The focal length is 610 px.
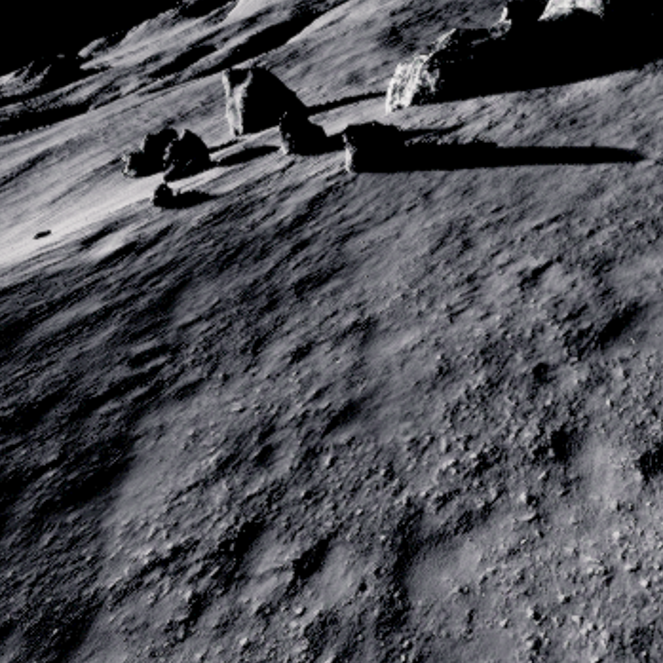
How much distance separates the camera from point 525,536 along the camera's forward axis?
6.71m

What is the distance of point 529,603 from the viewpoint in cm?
617

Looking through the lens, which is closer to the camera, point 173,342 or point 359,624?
point 359,624

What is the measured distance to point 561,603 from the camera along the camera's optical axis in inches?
238

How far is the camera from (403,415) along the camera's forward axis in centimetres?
876

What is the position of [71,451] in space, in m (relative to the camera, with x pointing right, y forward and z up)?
(-4.27, 10.50, -1.92)

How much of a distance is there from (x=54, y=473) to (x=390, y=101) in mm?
18722

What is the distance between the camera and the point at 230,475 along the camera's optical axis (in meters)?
8.96

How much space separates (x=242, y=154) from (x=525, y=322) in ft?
57.6

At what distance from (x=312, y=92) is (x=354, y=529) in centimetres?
5011

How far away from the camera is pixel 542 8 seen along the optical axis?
111ft

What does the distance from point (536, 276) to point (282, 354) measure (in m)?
4.66

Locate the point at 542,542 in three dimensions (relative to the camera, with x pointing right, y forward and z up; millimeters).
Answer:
(2264, 6594, -2217)

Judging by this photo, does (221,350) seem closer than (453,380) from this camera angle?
No

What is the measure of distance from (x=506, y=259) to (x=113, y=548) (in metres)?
7.84

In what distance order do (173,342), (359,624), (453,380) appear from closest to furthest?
(359,624), (453,380), (173,342)

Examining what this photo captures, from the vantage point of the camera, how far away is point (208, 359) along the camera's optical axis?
11563 millimetres

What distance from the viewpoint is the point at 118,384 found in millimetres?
11758

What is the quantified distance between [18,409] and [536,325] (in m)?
9.48

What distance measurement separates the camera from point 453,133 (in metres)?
17.2

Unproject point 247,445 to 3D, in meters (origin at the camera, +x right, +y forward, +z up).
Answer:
(-1.22, 9.34, -1.65)

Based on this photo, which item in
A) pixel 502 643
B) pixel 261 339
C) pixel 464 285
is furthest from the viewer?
pixel 261 339

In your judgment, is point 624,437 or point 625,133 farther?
point 625,133
